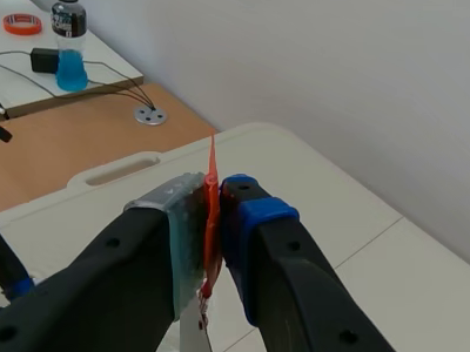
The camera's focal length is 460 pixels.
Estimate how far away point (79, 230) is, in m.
0.504
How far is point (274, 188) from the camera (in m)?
0.631
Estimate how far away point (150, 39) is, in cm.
113.2
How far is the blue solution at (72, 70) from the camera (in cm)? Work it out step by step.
Physical size ≈ 9.1 cm
Edge pixels: (72, 51), (72, 90)
Size in the image = 90 − 51 = 39 px
Depth = focal length × physical size / size in the image = 460 × 9.1 / 39 = 107.3 cm
